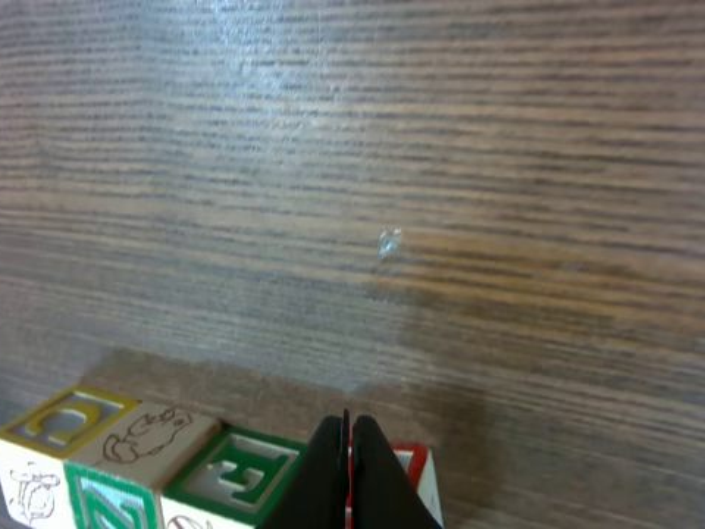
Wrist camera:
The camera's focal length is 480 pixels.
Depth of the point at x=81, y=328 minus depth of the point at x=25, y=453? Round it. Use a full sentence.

The depth of the point at x=81, y=328 exceeds that of the point at x=25, y=453 by 2 centimetres.

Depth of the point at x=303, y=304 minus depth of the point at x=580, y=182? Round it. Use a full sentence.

The depth of the point at x=303, y=304 exceeds that of the point at x=580, y=182 by 3 centimetres.

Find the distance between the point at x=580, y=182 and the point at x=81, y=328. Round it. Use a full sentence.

The actual distance between the point at x=580, y=182 and the point at x=81, y=328 is close to 15 centimetres.

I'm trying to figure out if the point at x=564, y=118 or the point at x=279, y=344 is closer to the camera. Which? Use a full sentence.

Of the two, the point at x=564, y=118 and the point at x=279, y=344, the one nearest the camera is the point at x=564, y=118.

